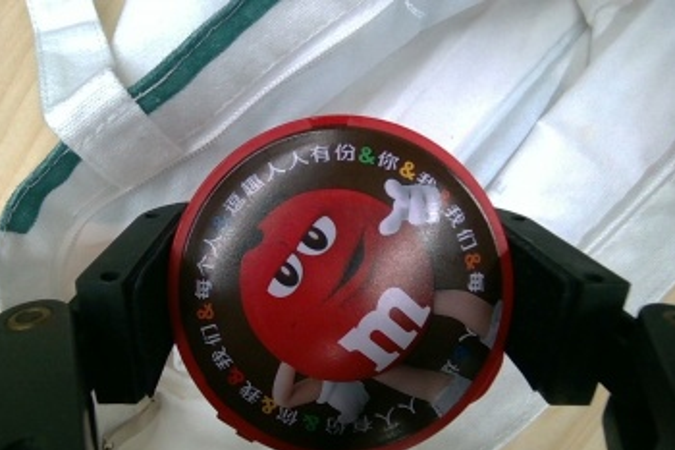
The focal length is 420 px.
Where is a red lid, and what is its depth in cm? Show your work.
Position in the image: (342, 265)
Edge pixels: (172, 287), (510, 287)
Size in the image = 510 - 172 = 338 px
Physical size ≈ 6.6 cm
Depth = focal length · physical size / size in the image = 420 · 6.6 / 338 = 8.2 cm
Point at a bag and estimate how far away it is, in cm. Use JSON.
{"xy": [554, 87], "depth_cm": 19.1}
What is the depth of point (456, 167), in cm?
7.8
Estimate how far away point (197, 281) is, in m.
0.081
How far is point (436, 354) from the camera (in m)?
0.081
